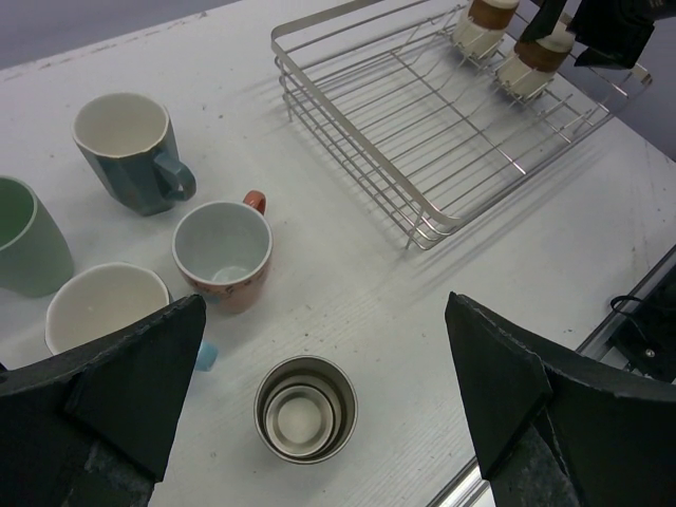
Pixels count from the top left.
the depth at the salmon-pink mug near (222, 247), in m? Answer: 0.404 metres
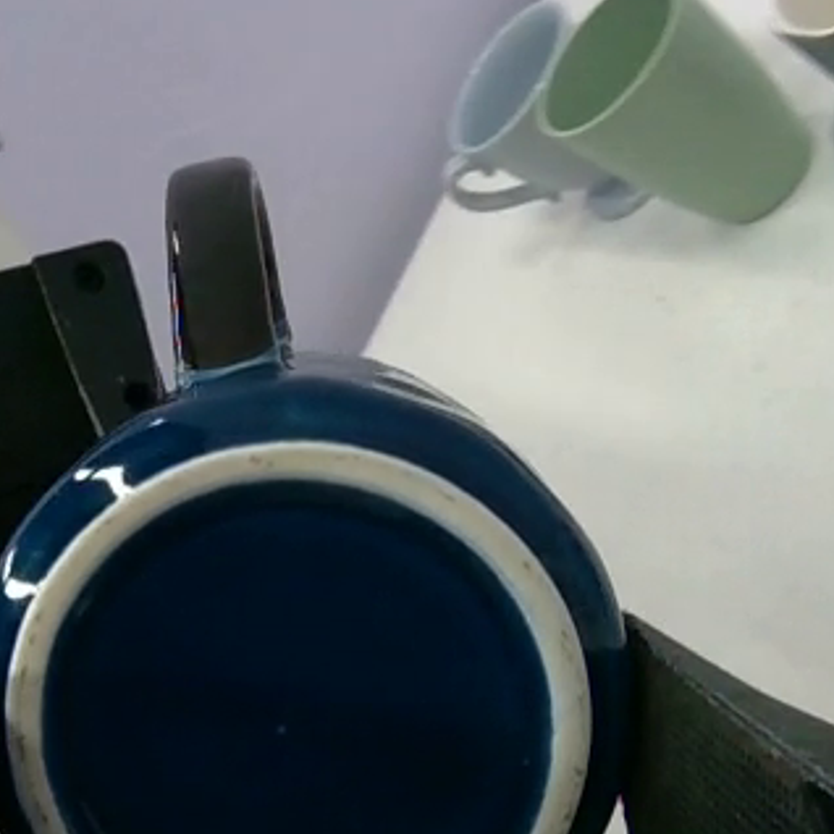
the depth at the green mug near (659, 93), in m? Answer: 0.413 metres
